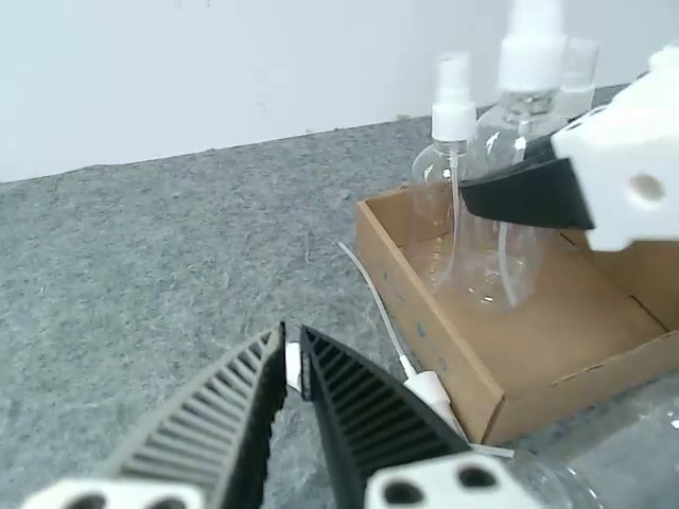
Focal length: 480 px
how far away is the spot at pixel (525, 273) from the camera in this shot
about 26.6 centimeters
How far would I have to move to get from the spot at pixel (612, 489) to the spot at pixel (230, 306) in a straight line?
about 19.8 centimeters
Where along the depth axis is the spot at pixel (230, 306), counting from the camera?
about 26.3 centimeters
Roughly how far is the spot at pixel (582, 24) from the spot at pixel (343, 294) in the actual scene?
about 36.1 centimeters
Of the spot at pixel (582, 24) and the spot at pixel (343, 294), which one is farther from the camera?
the spot at pixel (582, 24)
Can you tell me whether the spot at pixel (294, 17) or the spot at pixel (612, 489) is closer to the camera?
the spot at pixel (612, 489)
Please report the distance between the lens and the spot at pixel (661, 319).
about 27.0 centimeters
